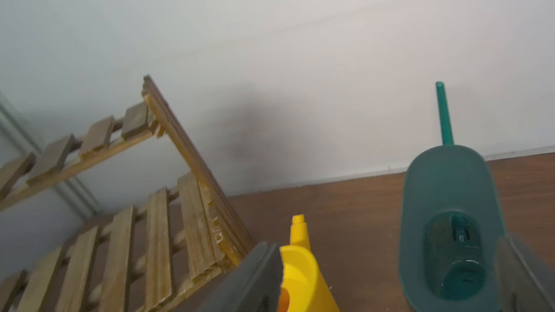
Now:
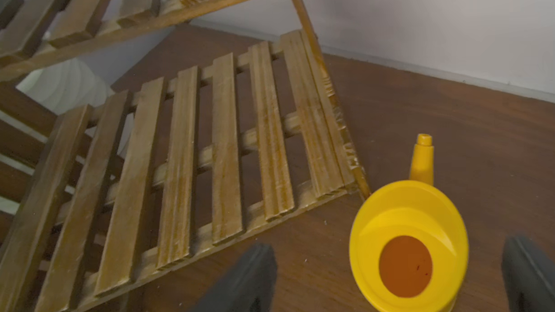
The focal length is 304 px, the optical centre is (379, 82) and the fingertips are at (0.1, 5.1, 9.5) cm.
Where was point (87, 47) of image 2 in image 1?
out of view
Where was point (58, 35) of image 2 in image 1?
out of view
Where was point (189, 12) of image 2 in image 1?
[86, 163]
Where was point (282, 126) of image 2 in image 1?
[170, 242]
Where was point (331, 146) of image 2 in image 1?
[208, 240]
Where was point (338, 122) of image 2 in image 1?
[214, 216]
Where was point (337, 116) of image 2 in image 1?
[212, 214]
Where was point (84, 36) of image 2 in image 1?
out of view
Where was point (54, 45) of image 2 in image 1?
out of view
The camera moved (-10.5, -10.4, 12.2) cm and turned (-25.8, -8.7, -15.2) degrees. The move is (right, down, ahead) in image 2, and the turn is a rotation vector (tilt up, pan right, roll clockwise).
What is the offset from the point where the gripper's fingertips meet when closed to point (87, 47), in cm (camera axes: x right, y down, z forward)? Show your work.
In image 1: out of view, so can't triangulate
Depth by eye ≈ 21.7 cm
Right of the camera = (x - centre x) × depth / focal length = (87 - 379) × 21.7 / 304 = -20.8 cm
Down from the camera = (y - centre y) × depth / focal length = (47 - 82) × 21.7 / 304 = -2.5 cm
Offset = (right, down, depth) - fingertips = (-20.8, -2.5, 21.7) - (0.1, 5.1, 9.5) = (-20.9, -7.6, 12.2) cm
Would closing now pinch that exact spot? no
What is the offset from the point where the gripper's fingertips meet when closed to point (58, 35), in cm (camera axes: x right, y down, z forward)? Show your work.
In image 1: out of view, so can't triangulate
Depth by eye ≈ 21.0 cm
Right of the camera ≈ -22.3 cm
Down from the camera ≈ -3.1 cm
Offset = (right, down, depth) - fingertips = (-22.3, -3.1, 21.0) - (0.1, 5.1, 9.5) = (-22.4, -8.2, 11.5) cm
Would closing now pinch that exact spot? no
